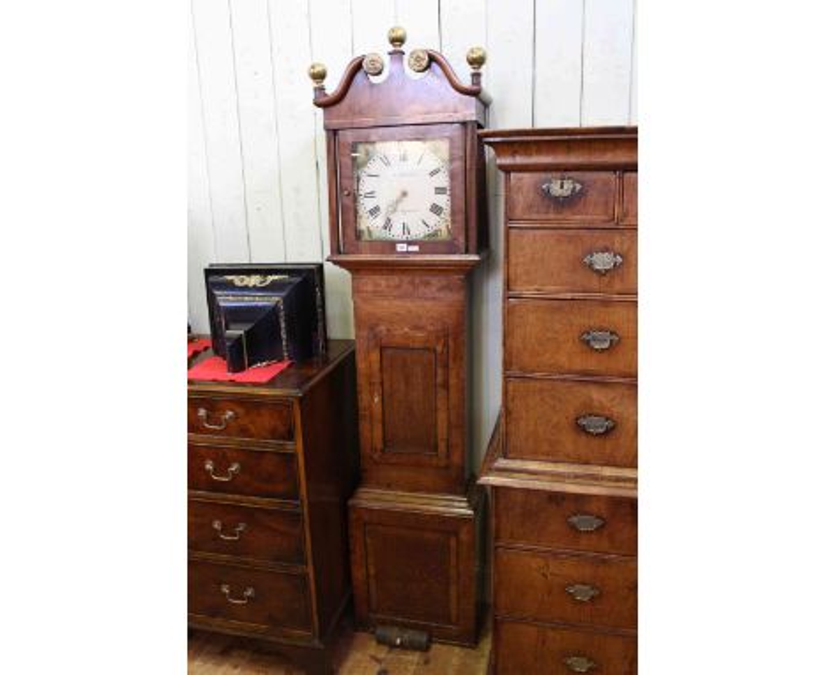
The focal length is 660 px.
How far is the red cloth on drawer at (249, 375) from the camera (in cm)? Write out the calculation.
Edge pixels: (191, 366), (283, 371)
Real size: about 26.2 cm
Size in the image = sqrt((283 - 191)^2 + (371 - 366)^2) = 92 px
Distance = focal length * real size / size in the image = 660 * 26.2 / 92 = 188.0 cm
